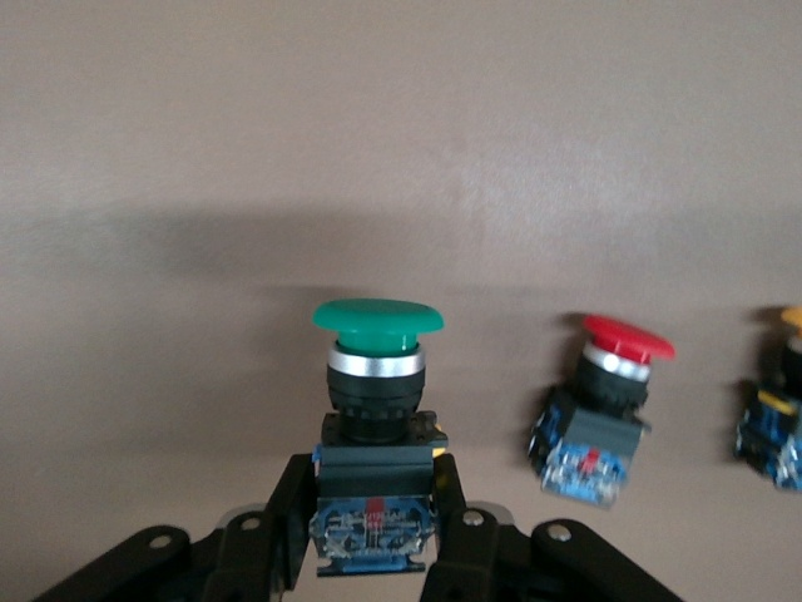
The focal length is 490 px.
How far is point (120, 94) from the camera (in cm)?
20.1
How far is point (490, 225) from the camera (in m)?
0.215
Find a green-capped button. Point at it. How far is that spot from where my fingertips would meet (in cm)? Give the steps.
Where the fingertips would meet: pixel (371, 479), depth ≈ 16.4 cm
Green-capped button: pixel (374, 326), depth ≈ 13.8 cm
Ahead = object depth − fingertip depth = 13.8 − 16.4 = -2.6 cm
Right of the fingertips ≈ 0.2 cm
Down from the fingertips ≈ -5.3 cm
Total distance = √(ahead² + right² + down²) = √((-2.6)² + 0.2² + (-5.3)²) = 5.9 cm
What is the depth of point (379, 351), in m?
0.139
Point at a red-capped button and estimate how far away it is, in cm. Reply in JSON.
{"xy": [633, 344], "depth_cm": 19.7}
